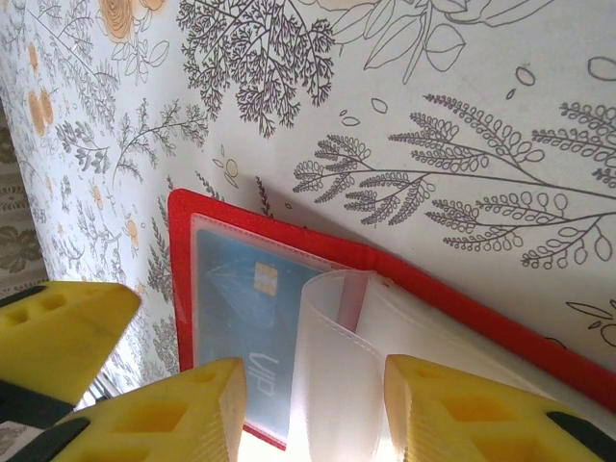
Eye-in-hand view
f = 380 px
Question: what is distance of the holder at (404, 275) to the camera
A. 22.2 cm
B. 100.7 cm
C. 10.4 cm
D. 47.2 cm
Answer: C

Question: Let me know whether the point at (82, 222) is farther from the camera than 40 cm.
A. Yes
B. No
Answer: B

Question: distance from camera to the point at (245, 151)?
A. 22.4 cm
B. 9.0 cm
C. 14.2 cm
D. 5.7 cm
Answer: C

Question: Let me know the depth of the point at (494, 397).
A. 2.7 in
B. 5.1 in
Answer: A

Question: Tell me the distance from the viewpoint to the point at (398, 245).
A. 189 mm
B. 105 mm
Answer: B

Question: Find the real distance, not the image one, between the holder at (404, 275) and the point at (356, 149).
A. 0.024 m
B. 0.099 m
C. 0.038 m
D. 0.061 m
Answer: C

